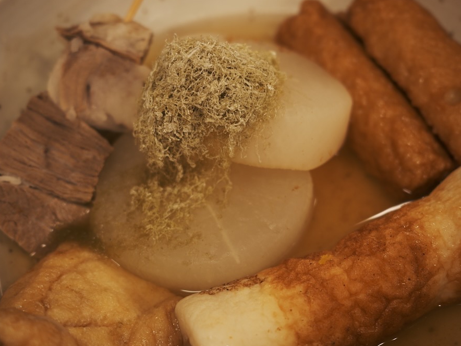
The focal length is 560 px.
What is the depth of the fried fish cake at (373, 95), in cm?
22.1
